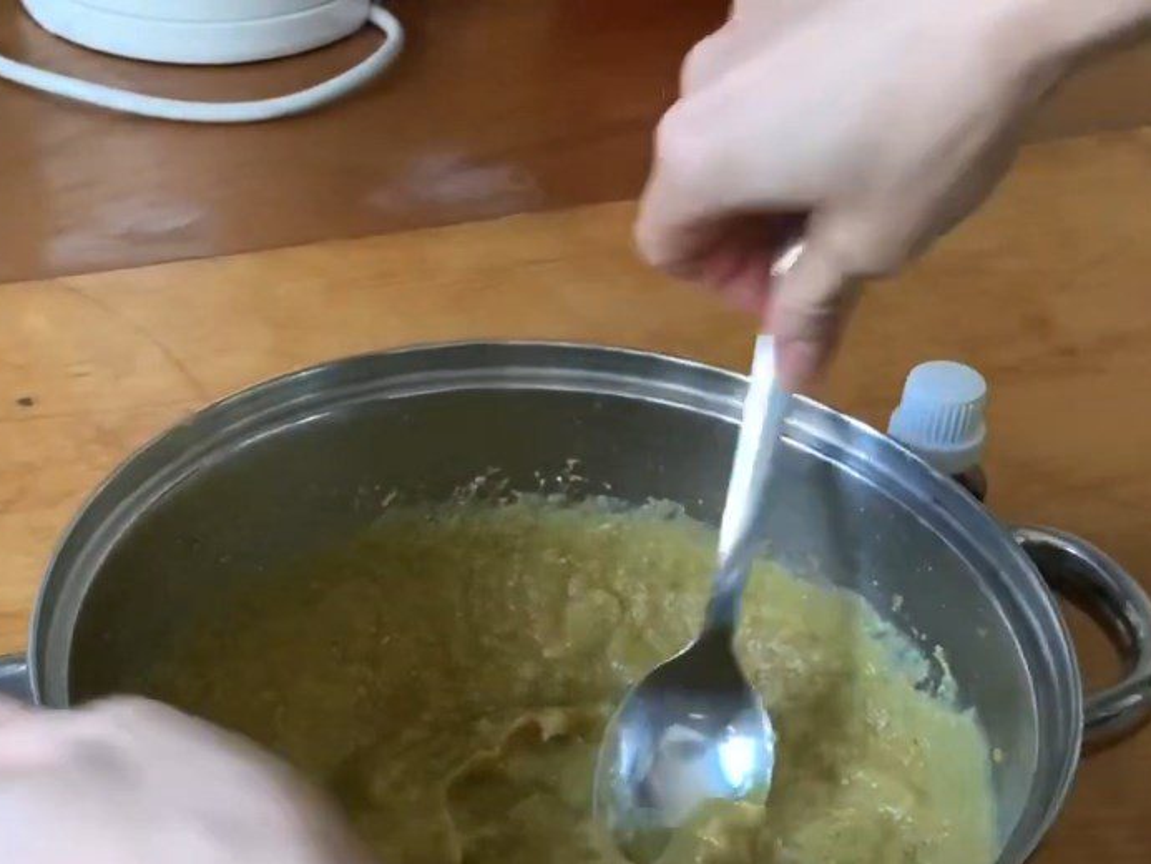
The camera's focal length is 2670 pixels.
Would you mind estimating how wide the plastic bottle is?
2.5 centimeters
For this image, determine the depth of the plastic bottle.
68.6 centimeters
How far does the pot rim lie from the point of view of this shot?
69.9 centimeters
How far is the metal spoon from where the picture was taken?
69.5 centimeters
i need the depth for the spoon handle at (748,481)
66.6 centimeters
